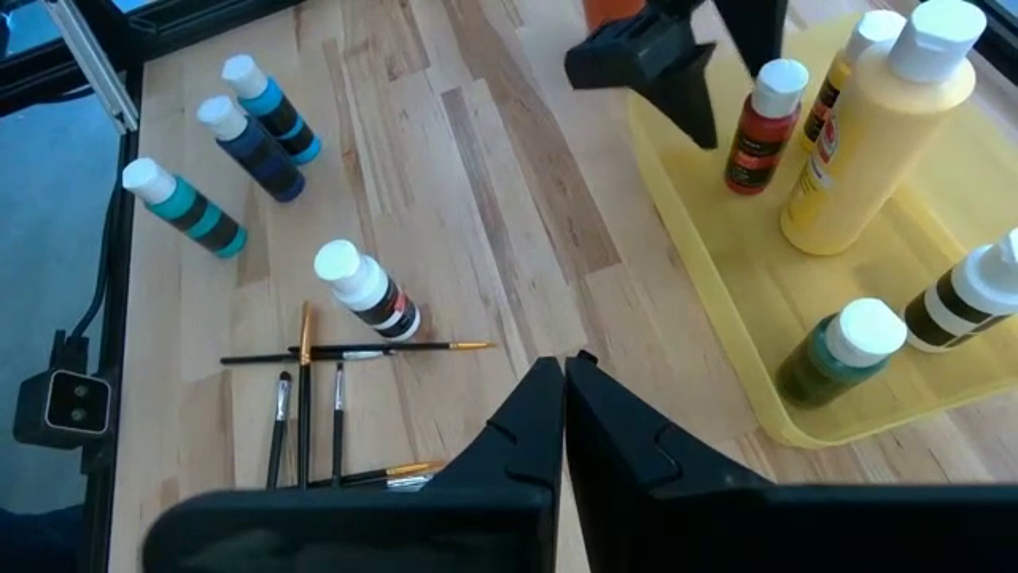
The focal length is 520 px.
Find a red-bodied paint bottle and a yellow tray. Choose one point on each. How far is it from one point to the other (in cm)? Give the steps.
Red-bodied paint bottle: pixel (772, 105), depth ≈ 30.2 cm
Yellow tray: pixel (772, 288), depth ≈ 34.6 cm
Gap in the image plane ≈ 11.0 cm
Depth gap = 34.6 − 30.2 = 4.4 cm
Distance = √(gap in the image plane² + depth gap²) = √(11.0² + 4.4²) = 11.8 cm
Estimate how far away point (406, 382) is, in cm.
36.5
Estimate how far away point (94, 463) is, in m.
0.378
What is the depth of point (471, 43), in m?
0.506
